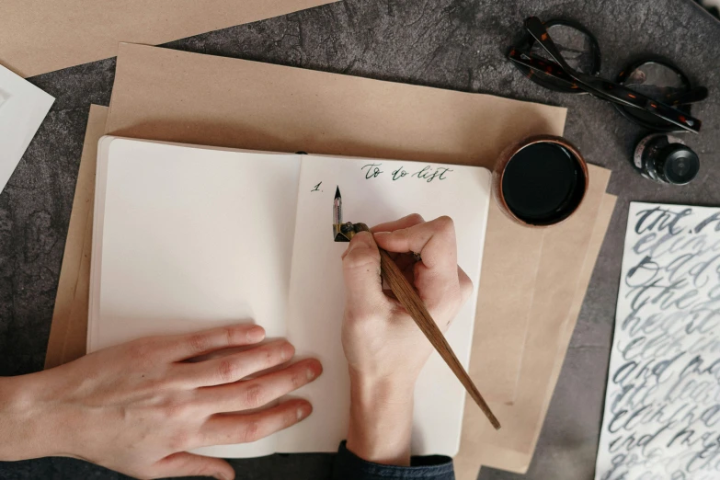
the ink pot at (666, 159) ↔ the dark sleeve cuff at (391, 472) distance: 10.9 inches
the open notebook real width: 10.0 inches
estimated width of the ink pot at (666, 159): 1.3 inches
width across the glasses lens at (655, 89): 2.0 inches
